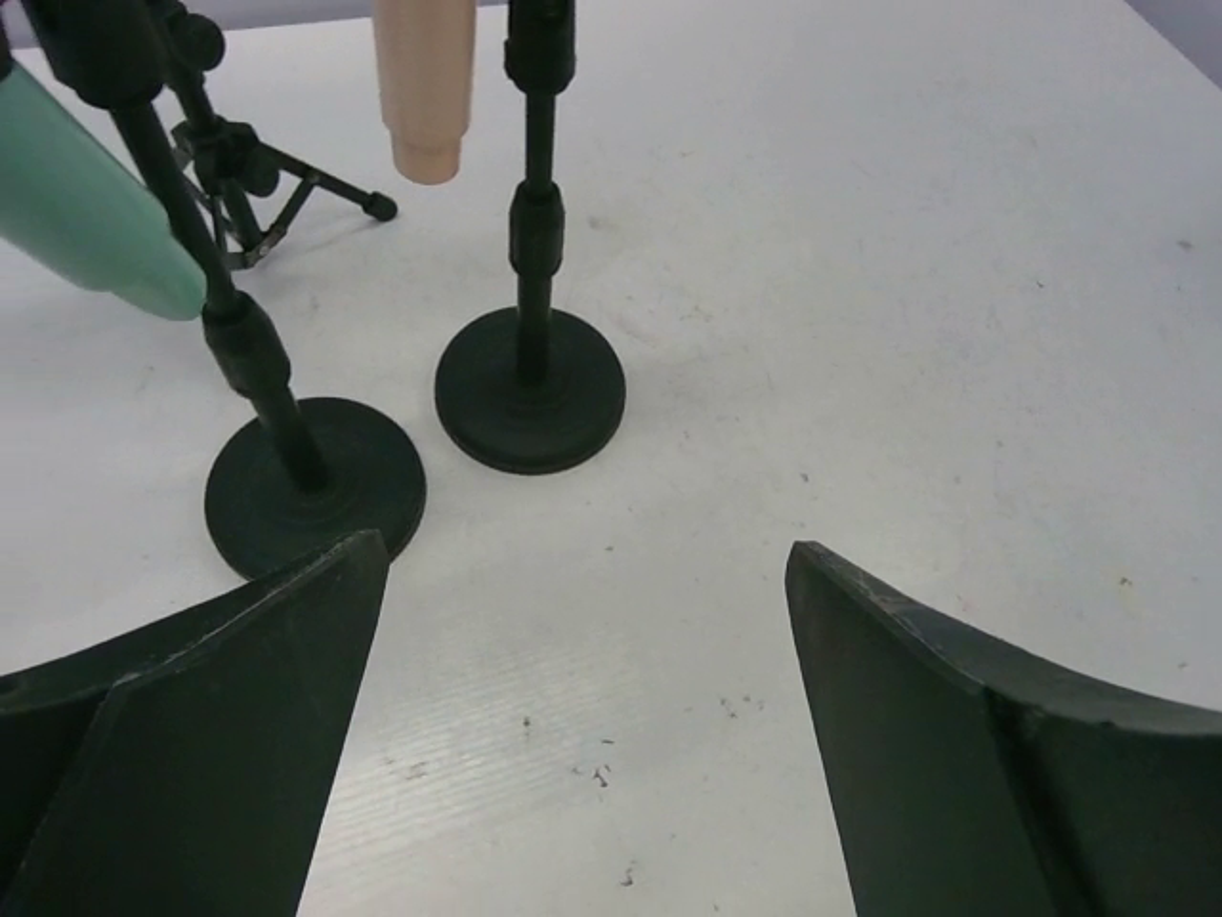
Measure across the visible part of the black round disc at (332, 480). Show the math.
Real size ≈ 10.7 cm
Opposite edges: (204, 500), (422, 467)
Size in the image = sqrt((422 - 204)^2 + (500 - 467)^2) = 220 px
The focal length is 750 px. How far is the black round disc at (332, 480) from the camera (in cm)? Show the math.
Distance from the camera = focal length * real size / size in the image = 750 * 10.7 / 220 = 36.5 cm
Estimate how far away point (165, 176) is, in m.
0.204
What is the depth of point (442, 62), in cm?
23.5
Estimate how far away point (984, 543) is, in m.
0.423
